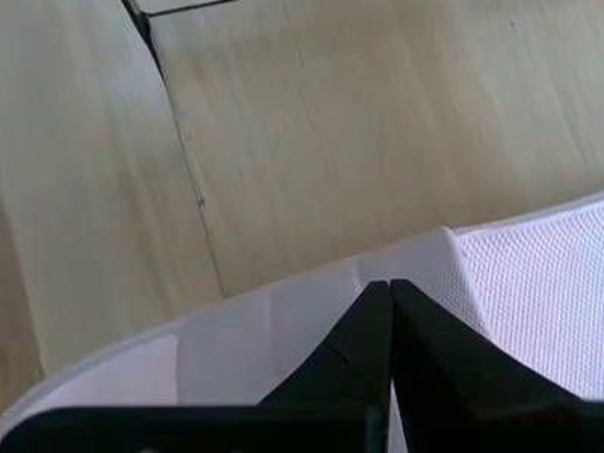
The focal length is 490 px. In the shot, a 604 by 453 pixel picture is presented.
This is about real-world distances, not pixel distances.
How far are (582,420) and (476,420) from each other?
21 millimetres

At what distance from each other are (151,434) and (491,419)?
0.113 ft

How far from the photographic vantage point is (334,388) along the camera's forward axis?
62 mm

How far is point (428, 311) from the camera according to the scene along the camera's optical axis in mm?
87

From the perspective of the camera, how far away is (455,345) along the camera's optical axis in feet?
0.238

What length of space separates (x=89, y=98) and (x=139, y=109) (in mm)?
26

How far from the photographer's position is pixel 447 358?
6.8cm

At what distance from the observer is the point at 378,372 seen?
2.58 inches

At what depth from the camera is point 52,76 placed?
262 mm

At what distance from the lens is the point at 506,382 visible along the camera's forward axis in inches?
2.40

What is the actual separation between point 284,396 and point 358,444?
0.086ft

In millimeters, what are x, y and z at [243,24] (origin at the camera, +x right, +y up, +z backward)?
(-27, 95, -233)

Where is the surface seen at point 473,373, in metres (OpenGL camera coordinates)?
(0.023, -0.020, -0.063)

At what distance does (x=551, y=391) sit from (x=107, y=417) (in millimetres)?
51

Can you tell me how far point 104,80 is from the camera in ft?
0.859

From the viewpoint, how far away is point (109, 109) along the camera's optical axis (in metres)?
0.260

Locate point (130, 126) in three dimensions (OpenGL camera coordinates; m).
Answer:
(-0.087, 0.052, -0.259)
